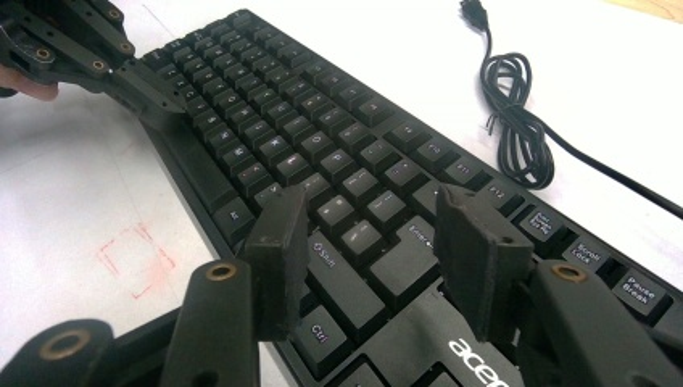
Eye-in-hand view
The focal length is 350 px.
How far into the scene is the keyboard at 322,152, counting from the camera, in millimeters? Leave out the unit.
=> 188
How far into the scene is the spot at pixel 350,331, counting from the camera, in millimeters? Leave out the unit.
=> 133
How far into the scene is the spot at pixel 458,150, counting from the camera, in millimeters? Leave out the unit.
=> 179
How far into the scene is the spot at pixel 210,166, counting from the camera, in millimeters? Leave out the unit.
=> 193
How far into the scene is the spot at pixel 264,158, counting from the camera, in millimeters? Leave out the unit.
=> 192
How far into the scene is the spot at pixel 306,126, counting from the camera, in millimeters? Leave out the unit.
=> 200
